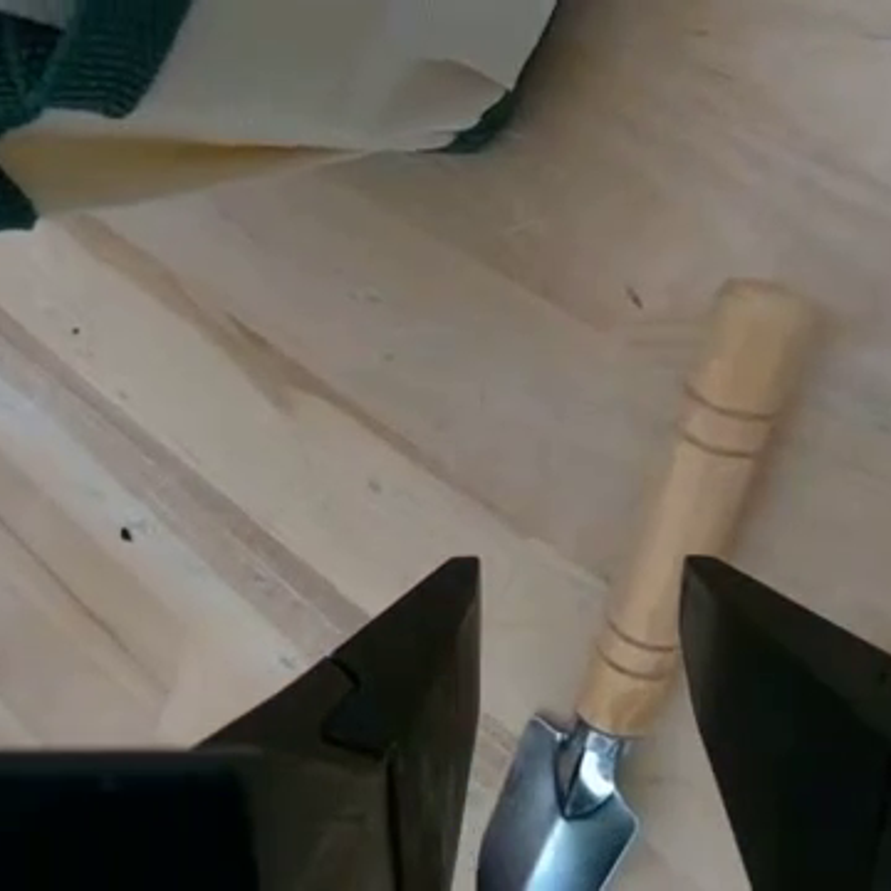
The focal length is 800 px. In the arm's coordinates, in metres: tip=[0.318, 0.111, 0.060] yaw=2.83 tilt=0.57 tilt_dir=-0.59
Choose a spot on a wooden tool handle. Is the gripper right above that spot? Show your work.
Wooden tool handle: at (738, 384)
Where the gripper would land: (677, 514)
Offset right in the image ~ 0.010 m
Offset up in the image ~ 0.024 m
Image right, in the arm's axes = (cos(yaw), sin(yaw)) = (cos(2.83), sin(2.83)) = (-0.952, 0.307)
Image up, in the arm's axes = (-sin(yaw), cos(yaw)) = (-0.307, -0.952)
Move = offset right * image right + offset up * image up = 0.010 * (-0.952, 0.307) + 0.024 * (-0.307, -0.952) = (-0.017, -0.020) m
Goal = tip + move = (0.318, 0.111) + (-0.017, -0.020) = (0.301, 0.091) m
Length of the move = sqrt((-0.017)**2 + (-0.020)**2) = 0.026 m
Lined up (within 0.02 m)? 0.026 >= 0.02, so no
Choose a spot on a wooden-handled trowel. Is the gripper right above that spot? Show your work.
Wooden-handled trowel: at (563, 825)
Where the gripper would land: (677, 514)
Offset right in the image ~ -0.025 m
Offset up in the image ~ -0.078 m
Image right, in the arm's axes = (cos(yaw), sin(yaw)) = (cos(2.83), sin(2.83)) = (-0.952, 0.307)
Image up, in the arm's axes = (-sin(yaw), cos(yaw)) = (-0.307, -0.952)
Move = offset right * image right + offset up * image up = -0.025 * (-0.952, 0.307) + (-0.078) * (-0.307, -0.952) = (0.048, 0.067) m
Goal = tip + move = (0.318, 0.111) + (0.048, 0.067) = (0.366, 0.178) m
Length of the move = sqrt(0.048**2 + 0.067**2) = 0.082 m
Lined up (within 0.02 m)? 0.082 >= 0.02, so no
